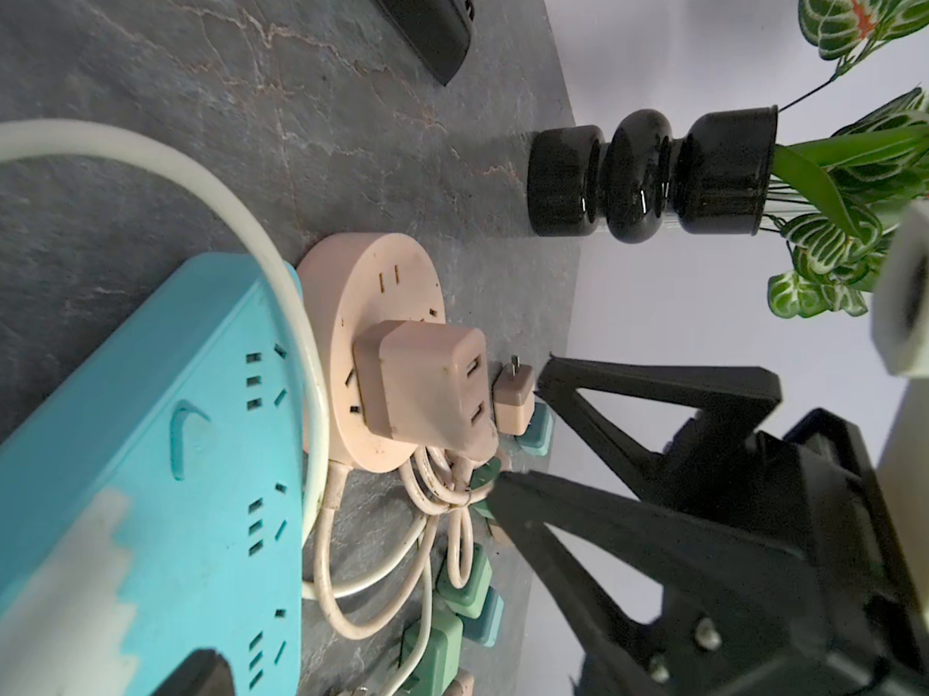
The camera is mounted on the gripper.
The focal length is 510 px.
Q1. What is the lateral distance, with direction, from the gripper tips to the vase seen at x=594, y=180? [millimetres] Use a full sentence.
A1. The side offset from the fingertips to the vase seen at x=594, y=180 works out to 171mm right.

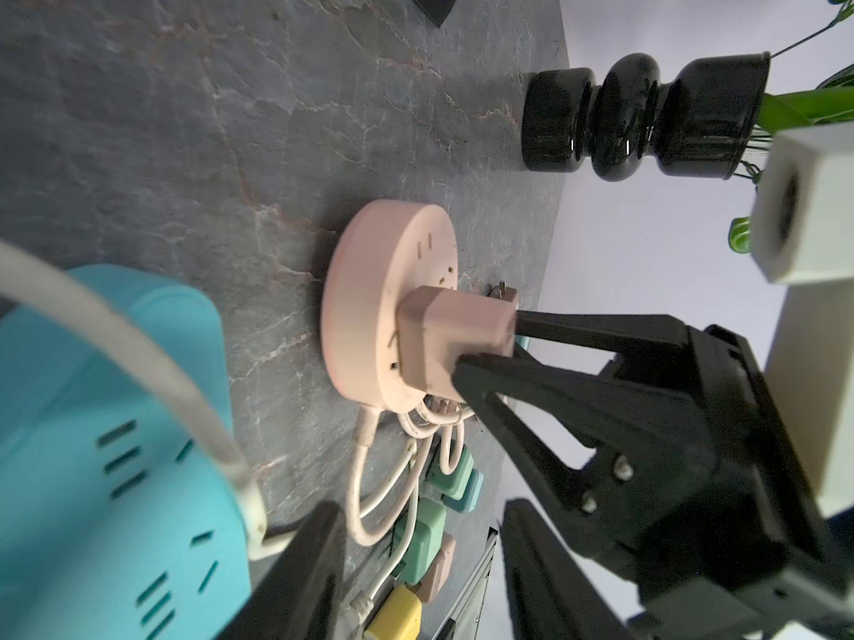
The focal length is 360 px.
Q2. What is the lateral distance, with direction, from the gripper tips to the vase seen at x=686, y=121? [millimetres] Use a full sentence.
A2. The side offset from the fingertips to the vase seen at x=686, y=121 works out to 224mm right.

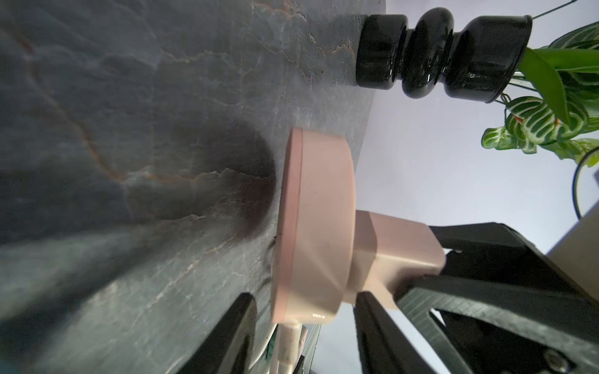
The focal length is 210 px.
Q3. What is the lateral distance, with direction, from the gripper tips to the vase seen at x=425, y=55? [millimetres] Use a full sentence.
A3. The side offset from the fingertips to the vase seen at x=425, y=55 works out to 156mm right.

